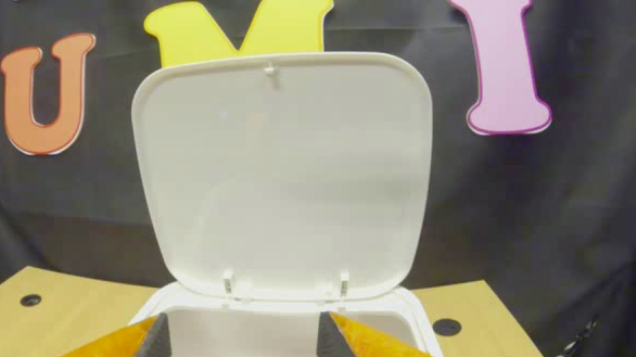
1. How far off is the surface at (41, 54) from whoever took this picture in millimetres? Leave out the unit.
556
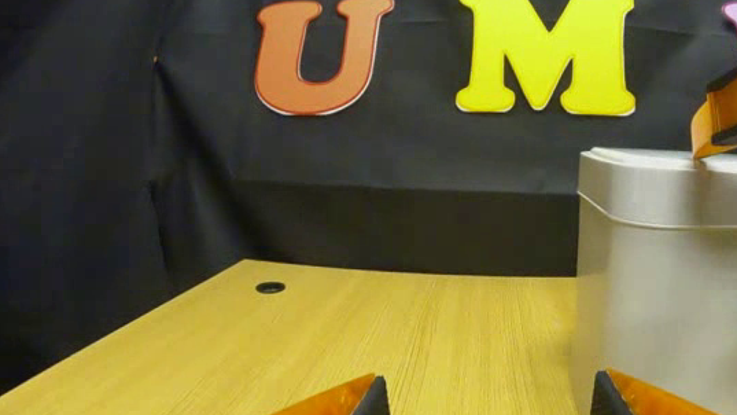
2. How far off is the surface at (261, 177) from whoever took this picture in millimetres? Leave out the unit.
852
